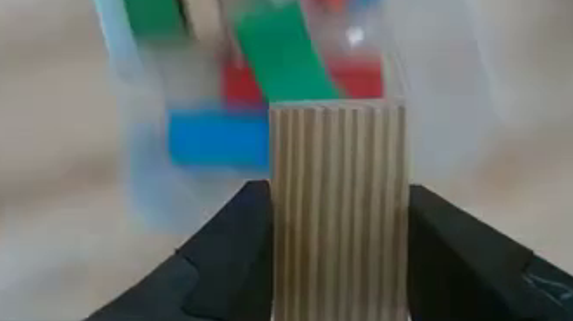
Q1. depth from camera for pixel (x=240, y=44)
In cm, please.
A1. 24.9 cm.

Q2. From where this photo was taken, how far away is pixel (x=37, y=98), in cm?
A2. 27.7 cm.

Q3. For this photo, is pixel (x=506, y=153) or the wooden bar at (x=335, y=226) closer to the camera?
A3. The wooden bar at (x=335, y=226).

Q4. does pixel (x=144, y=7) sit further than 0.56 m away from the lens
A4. No.

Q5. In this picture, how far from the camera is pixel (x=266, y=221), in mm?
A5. 89 mm.

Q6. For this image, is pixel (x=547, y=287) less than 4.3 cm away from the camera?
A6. No.

